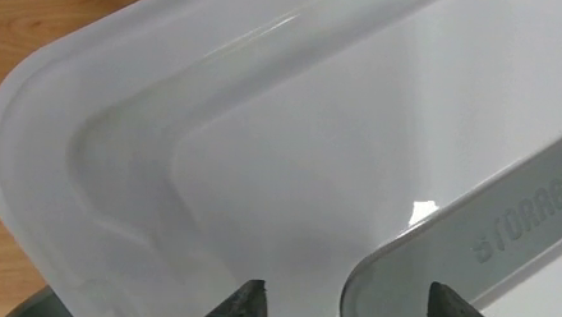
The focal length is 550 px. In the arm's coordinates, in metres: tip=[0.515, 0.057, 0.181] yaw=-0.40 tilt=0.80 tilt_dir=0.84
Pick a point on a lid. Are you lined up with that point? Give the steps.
Lid: pixel (486, 102)
Spot straight below the gripper: (332, 281)
Offset right in the image ≈ 0.047 m
Offset up in the image ≈ 0.053 m
Image right, in the arm's axes = (cos(yaw), sin(yaw)) = (cos(-0.40), sin(-0.40)) = (0.921, -0.389)
Image up, in the arm's axes = (-sin(yaw), cos(yaw)) = (0.389, 0.921)
Move = offset right × image right + offset up × image up = 0.047 × (0.921, -0.389) + 0.053 × (0.389, 0.921) = (0.064, 0.031) m
Target = tip + move = (0.515, 0.057) + (0.064, 0.031) = (0.579, 0.088) m
Distance to move = √(0.064² + 0.031²) = 0.071 m
Lined up (within 0.02 m)? 0.071 ≥ 0.02, so no
